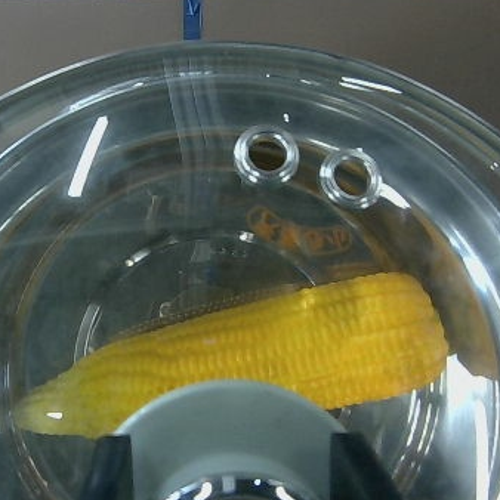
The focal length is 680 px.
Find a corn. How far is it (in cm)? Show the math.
Position in the image: (354, 340)
Opposite edges: (15, 412), (439, 323)
Size in pixels = √((439 - 15)² + (412 - 323)²) = 433 px
Actual size ≈ 17.0 cm
Distance from the camera = focal length · actual size / size in pixels = 680 · 17.0 / 433 = 26.7 cm
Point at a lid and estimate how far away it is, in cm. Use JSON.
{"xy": [139, 188], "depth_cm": 25.8}
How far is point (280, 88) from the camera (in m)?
0.215
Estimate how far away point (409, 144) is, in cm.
21.4
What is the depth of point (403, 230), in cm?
24.7
